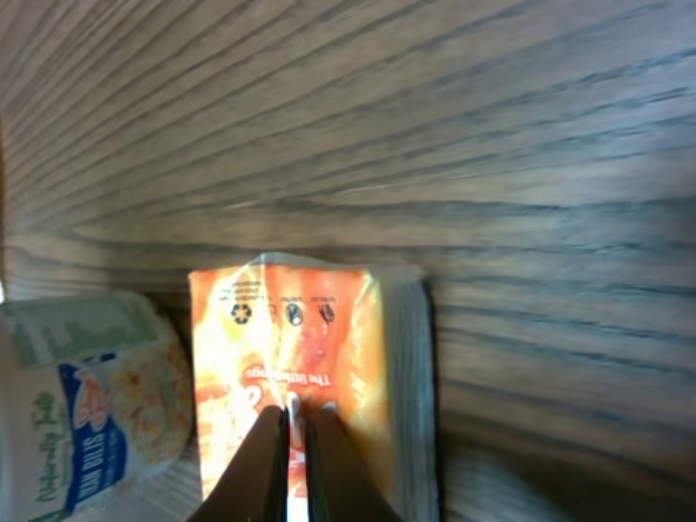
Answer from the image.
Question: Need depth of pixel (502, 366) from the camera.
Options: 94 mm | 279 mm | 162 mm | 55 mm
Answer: 94 mm

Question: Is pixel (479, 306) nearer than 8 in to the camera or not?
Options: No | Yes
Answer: Yes

